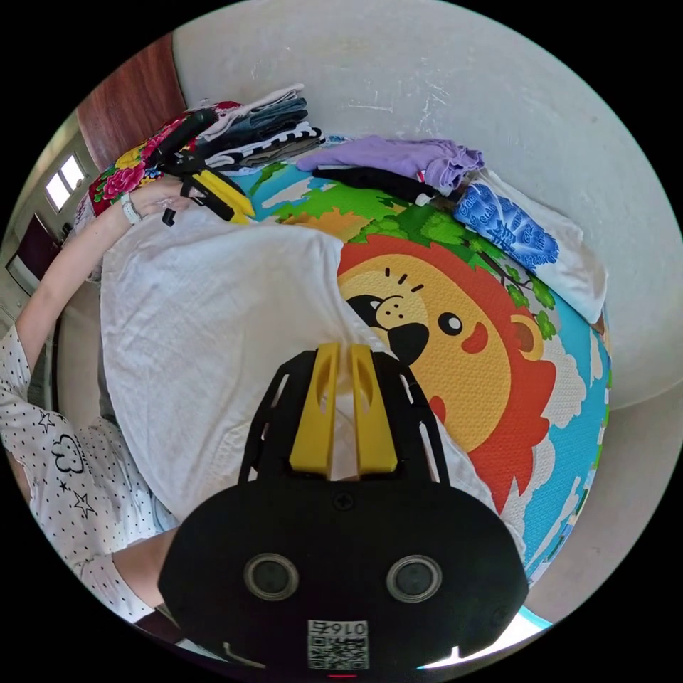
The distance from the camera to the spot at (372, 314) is 288 millimeters.
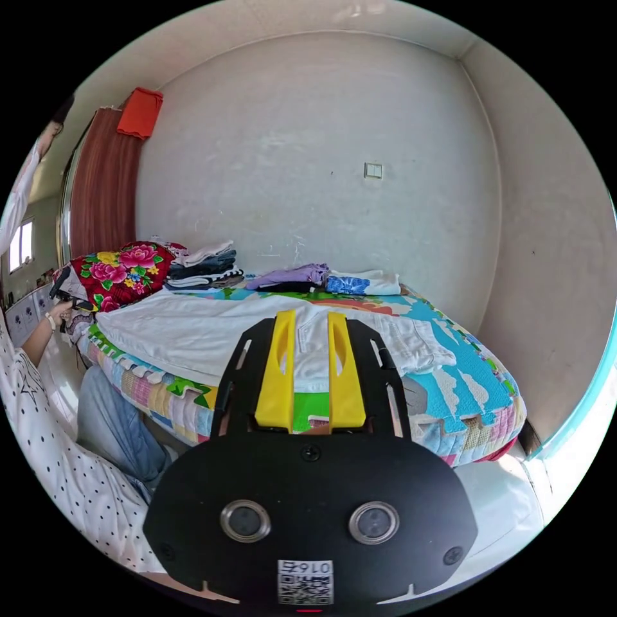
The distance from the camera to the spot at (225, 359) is 425 millimeters.
